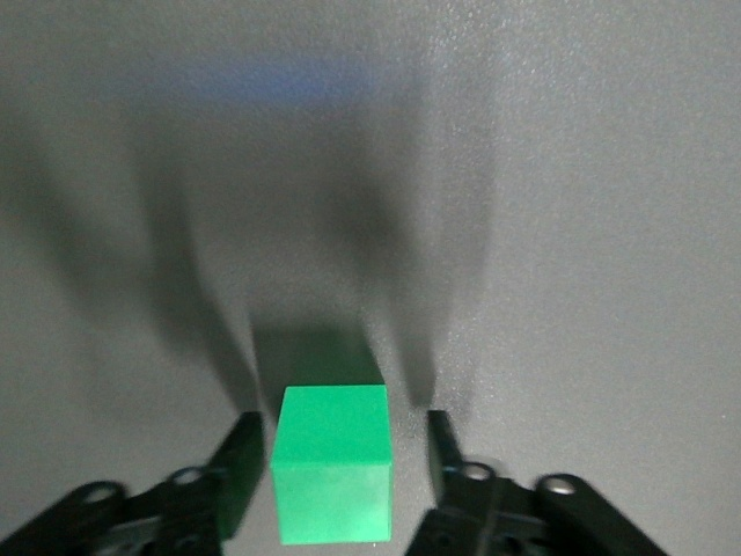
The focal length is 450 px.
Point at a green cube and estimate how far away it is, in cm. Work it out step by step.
Position in the image: (330, 463)
Edge pixels: (271, 465), (391, 463)
Span in pixels = √((391 - 271)² + (465 - 463)²) = 120 px
Actual span ≈ 3.4 cm
Depth = focal length · actual span / span in pixels = 450 · 3.4 / 120 = 12.8 cm
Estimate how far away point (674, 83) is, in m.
0.116
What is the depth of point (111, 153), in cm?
11.8
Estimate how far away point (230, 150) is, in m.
0.119
